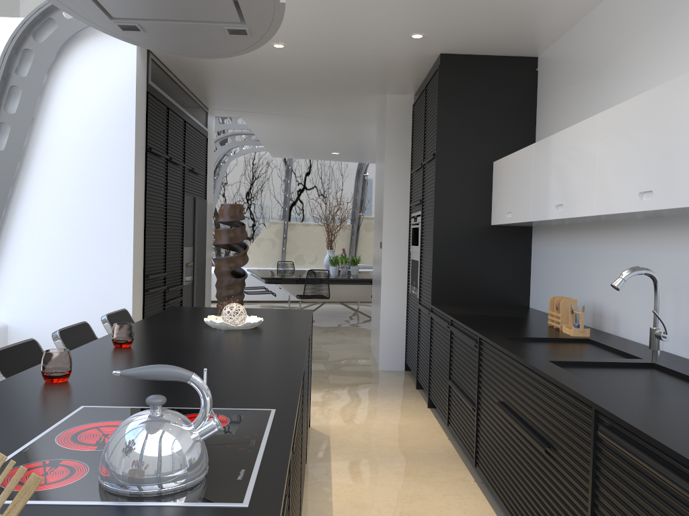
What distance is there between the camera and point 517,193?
4.24 metres

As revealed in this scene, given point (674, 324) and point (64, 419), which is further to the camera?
point (674, 324)

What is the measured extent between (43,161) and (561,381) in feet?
13.8

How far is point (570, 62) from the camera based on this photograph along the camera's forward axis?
4213 mm

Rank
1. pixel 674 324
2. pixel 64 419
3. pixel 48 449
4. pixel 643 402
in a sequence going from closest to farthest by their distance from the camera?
pixel 48 449 < pixel 64 419 < pixel 643 402 < pixel 674 324

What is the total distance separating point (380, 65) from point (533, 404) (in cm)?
359

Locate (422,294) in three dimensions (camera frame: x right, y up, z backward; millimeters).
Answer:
(705, -330, -5366)

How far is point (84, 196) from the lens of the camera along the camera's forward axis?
469 centimetres

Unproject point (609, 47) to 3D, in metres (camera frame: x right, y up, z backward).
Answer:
(1.61, 1.28, -3.62)

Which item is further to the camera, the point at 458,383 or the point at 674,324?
the point at 458,383

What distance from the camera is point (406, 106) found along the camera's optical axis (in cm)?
624

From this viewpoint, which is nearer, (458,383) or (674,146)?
(674,146)

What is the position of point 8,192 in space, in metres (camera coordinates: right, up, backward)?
(-2.59, 0.51, -4.60)

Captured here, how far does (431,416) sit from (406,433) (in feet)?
1.56

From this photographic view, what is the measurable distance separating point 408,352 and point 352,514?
10.5ft

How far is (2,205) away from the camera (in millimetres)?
4598

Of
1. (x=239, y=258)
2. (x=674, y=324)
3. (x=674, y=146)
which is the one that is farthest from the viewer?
(x=239, y=258)

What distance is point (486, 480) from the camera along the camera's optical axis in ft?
10.4

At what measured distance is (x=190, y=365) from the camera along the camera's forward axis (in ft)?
7.61

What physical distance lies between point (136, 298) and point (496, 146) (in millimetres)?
3171

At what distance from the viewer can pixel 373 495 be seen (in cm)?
319

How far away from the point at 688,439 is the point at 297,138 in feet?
26.2

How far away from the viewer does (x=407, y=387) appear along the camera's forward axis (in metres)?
5.60
